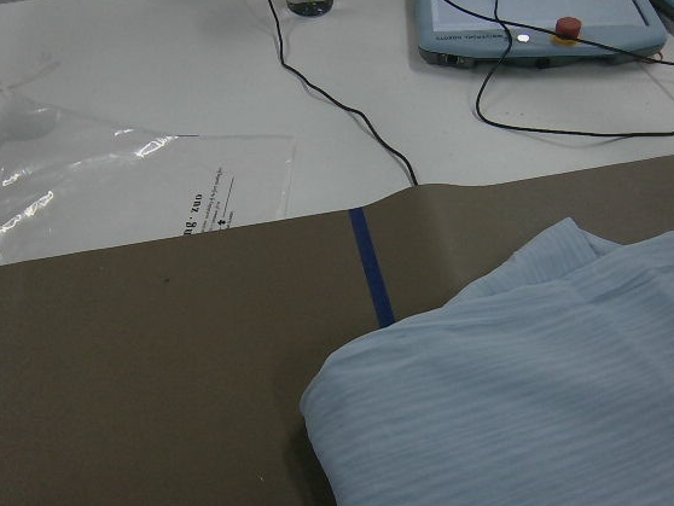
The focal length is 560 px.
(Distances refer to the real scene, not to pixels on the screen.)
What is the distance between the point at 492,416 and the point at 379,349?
6.9 centimetres

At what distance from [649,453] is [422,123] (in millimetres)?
442

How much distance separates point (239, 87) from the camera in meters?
0.71

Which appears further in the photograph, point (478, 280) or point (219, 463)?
point (478, 280)

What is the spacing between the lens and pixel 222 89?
0.71m

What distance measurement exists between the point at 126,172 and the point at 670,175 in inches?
19.81

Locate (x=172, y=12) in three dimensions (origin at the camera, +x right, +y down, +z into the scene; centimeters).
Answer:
(-24.5, -35.8, 85.0)

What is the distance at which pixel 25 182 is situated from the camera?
55.6 centimetres

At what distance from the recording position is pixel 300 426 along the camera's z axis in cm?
30.3

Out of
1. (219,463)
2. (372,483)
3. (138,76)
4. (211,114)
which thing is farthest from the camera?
(138,76)

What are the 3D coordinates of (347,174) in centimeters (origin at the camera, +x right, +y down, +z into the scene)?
(1.1, -8.2, 59.1)

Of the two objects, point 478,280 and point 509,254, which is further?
point 509,254

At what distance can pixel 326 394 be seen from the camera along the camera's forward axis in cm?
27.6

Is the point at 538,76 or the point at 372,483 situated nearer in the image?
the point at 372,483

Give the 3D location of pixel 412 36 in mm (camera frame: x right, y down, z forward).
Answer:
(101, -290, 762)

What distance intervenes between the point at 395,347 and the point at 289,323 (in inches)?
3.11

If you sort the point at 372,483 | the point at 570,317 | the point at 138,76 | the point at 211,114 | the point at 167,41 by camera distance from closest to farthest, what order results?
the point at 372,483, the point at 570,317, the point at 211,114, the point at 138,76, the point at 167,41

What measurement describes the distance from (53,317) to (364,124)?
0.40m

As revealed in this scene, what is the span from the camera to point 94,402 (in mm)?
316

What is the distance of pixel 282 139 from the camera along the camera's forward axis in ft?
2.08

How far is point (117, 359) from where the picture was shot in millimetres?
334

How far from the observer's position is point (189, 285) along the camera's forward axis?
0.37 metres

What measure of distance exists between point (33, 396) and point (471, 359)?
0.25m
